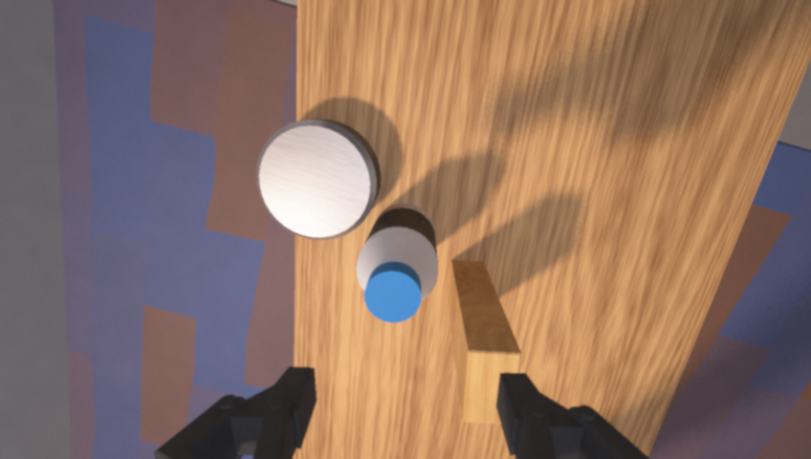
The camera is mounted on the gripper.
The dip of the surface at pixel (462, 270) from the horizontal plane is 90°.
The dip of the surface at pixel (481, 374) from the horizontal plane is 0°.
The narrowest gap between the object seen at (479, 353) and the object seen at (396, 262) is 2.0 centimetres.
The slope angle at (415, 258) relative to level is 61°.
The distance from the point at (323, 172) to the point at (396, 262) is 9.1 centimetres.
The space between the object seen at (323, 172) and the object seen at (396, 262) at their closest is 0.8 centimetres.
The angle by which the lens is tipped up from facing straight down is 18°.
